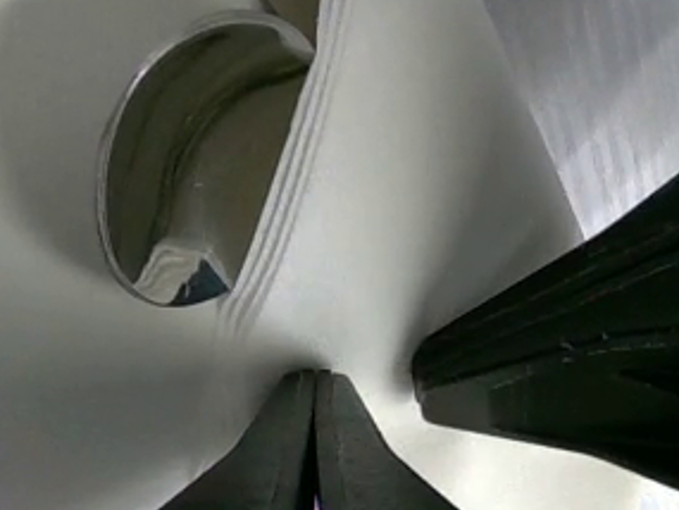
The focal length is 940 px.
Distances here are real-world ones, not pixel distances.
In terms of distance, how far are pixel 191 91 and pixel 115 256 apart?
0.022m

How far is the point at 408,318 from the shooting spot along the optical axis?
6.03 inches

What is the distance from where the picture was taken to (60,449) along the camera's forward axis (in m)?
0.120

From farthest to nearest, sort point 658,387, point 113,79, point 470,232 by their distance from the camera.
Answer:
point 470,232 → point 658,387 → point 113,79

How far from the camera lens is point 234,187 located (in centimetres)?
12.1

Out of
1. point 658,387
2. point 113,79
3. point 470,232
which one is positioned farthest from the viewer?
point 470,232

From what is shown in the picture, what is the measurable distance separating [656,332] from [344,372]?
0.050 m

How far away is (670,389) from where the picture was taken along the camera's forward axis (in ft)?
0.424

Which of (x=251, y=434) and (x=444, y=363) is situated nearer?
(x=251, y=434)

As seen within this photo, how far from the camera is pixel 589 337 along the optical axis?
128 millimetres

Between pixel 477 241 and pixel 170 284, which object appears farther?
pixel 477 241

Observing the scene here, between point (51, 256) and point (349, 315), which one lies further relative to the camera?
point (349, 315)

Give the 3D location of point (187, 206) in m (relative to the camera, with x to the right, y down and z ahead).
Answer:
(-0.020, -0.006, 0.117)

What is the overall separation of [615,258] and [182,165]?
0.056 meters

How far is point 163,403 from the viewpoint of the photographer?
0.422ft

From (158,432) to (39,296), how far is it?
0.032m

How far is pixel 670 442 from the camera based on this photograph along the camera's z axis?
0.452 feet

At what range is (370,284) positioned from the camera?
0.143m

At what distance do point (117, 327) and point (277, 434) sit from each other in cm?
2.5

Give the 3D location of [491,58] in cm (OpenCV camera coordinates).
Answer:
(2.2, -2.9, 14.0)

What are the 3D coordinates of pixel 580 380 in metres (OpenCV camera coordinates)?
(0.034, 0.018, 0.134)

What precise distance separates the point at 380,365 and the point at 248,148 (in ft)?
0.162

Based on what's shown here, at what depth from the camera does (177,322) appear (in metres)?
0.124
